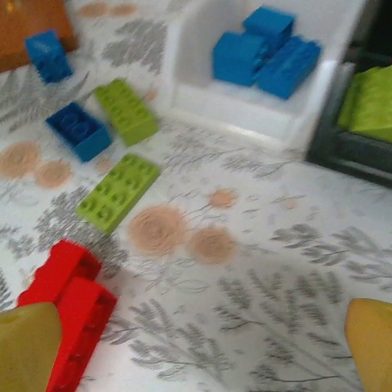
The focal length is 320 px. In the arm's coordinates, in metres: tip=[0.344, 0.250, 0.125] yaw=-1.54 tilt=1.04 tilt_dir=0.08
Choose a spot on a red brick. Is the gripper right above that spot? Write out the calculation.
Red brick: pixel (70, 306)
Spot straight below the gripper: (218, 363)
Gap right in the picture ~ -0.079 m
Gap up in the picture ~ 0.025 m
Picture right, in the arm's axes = (cos(yaw), sin(yaw)) = (cos(-1.54), sin(-1.54)) = (0.031, -1.000)
Picture up, in the arm's axes = (-sin(yaw), cos(yaw)) = (1.000, 0.031)
Move = gap right * picture right + gap up * picture up = -0.079 * (0.031, -1.000) + 0.025 * (1.000, 0.031) = (0.023, 0.080) m
New position = tip + move = (0.344, 0.250) + (0.023, 0.080) = (0.367, 0.330) m
Distance to move = sqrt(0.023**2 + 0.080**2) = 0.083 m
Lined up (within 0.02 m)? 0.083 >= 0.02, so no
